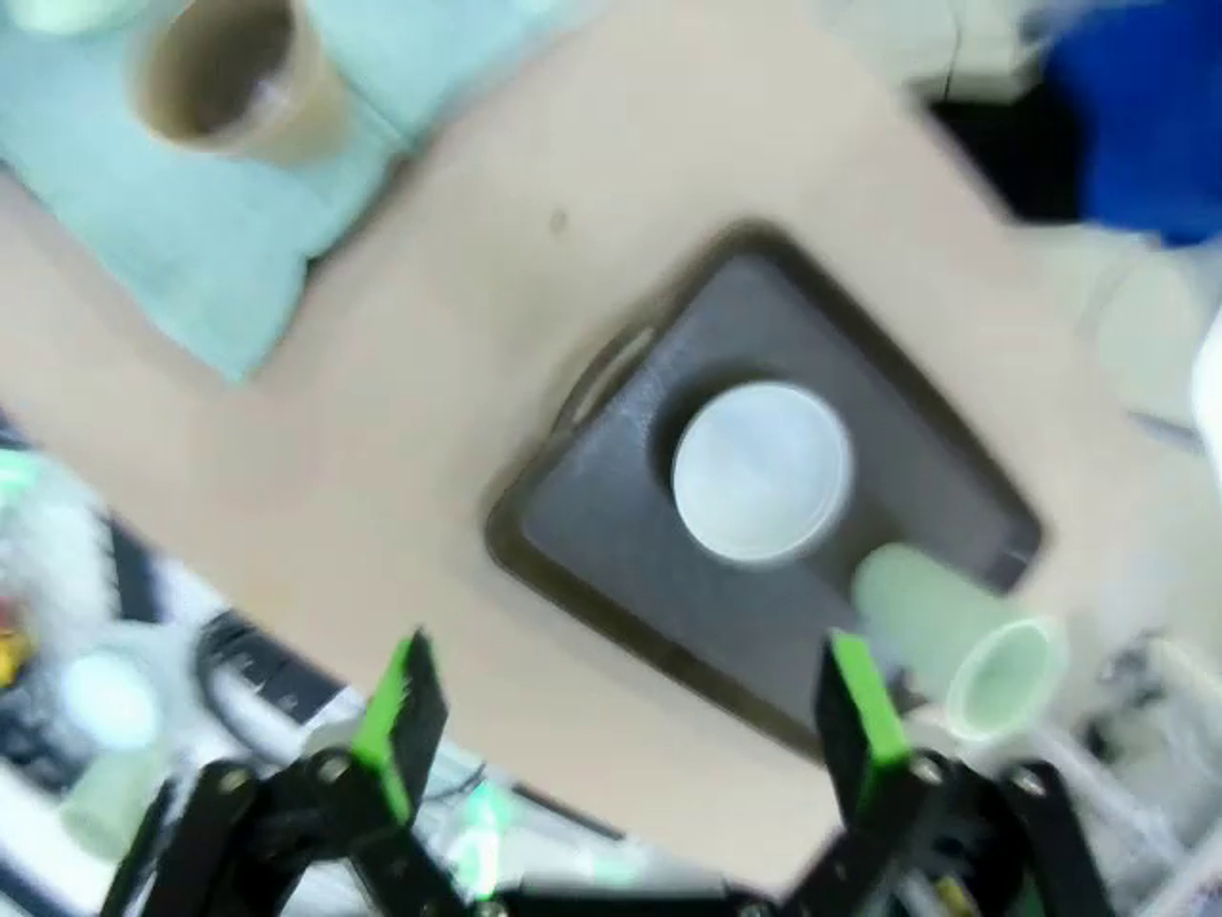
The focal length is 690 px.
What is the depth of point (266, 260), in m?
0.380
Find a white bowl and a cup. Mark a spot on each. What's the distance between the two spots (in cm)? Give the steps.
White bowl: at (760, 476), depth: about 46.6 cm
Cup: at (913, 600), depth: about 43.8 cm
Difference across the image: about 13.4 cm
Depth difference = 46.6 - 43.8 = 2.8 cm
Total distance = sqrt(difference across the image^2 + depth difference^2) = sqrt(13.4^2 + 2.8^2) = 13.7 cm
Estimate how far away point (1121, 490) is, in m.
0.553
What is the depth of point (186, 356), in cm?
39.8
